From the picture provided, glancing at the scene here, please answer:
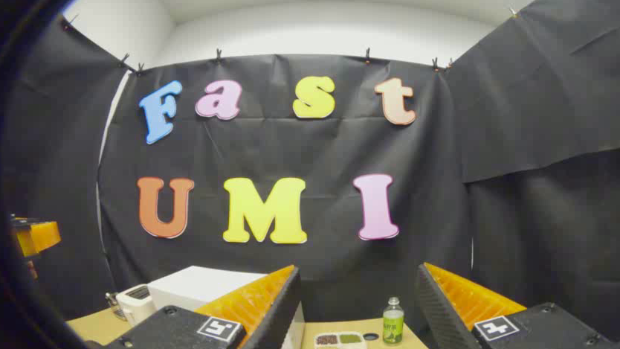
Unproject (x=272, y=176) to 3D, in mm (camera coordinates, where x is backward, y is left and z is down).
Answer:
(-1015, 162, 11)

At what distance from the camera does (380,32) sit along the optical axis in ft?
4.509

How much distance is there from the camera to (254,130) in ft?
3.436

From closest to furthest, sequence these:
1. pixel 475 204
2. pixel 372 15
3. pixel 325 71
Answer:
pixel 475 204 → pixel 325 71 → pixel 372 15

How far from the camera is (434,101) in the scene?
1039 mm

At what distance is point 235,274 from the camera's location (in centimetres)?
75.6

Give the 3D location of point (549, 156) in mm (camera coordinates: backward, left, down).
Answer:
(-468, -759, -68)

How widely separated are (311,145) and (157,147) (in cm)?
76.9

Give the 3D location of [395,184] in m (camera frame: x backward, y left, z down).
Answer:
(-0.968, -0.361, 0.051)

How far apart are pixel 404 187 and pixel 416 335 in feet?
2.813

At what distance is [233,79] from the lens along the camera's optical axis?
1081 millimetres

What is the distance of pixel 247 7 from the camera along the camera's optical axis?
1618 millimetres

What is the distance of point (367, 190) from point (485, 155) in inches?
21.48

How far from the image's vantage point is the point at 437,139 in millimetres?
1007

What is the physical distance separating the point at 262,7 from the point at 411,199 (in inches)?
82.99

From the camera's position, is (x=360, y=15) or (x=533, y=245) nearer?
(x=533, y=245)

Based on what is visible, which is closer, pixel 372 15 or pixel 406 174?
pixel 406 174

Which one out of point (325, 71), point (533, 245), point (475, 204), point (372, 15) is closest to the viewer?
point (533, 245)

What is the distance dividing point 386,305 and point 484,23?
2.902 metres

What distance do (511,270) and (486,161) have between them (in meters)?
0.533

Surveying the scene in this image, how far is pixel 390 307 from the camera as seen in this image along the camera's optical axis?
0.584 metres

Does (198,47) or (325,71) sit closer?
(325,71)

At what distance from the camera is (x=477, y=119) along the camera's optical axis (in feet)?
2.741
